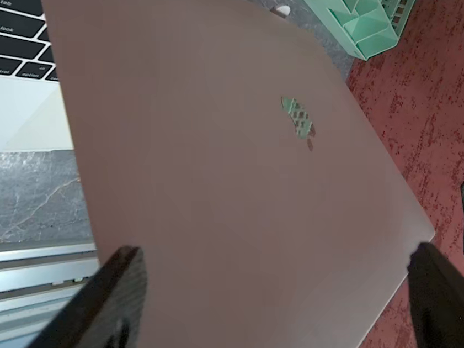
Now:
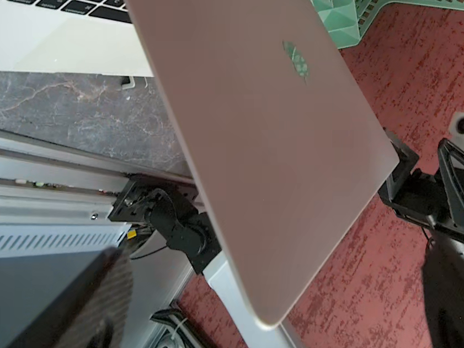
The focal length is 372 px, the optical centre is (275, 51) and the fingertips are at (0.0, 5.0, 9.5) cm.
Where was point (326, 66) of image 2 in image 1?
[338, 118]
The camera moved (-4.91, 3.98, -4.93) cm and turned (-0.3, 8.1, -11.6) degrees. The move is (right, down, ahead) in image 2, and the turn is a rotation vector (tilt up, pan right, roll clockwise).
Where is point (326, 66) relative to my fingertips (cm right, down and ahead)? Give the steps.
Same point in image 1: (338, 118)
Lens distortion: small
Without the rotation = (338, 118) rotated by (0.3, -8.1, 11.6) degrees = (271, 121)
Parallax in x = 271 - 326 = -55 px
Pixels from centre = 271 - 275 = -4 px
Depth = (focal length * move right - pixels from centre * move ahead) / parallax = (372 * (-4.91) - (-4) * (-4.93)) / (-55) = (-1826.52 - 19.72) / (-55) = -1846.24 / (-55) = 33.6 cm
Right of the camera: about 4.6 cm
Down from the camera: about 1.2 cm
From the fingertips = (right, down, depth) - fingertips = (4.6, 1.2, 33.6) - (0.0, 5.0, 9.5) = (4.6, -3.8, 24.1) cm
Between the fingers? no
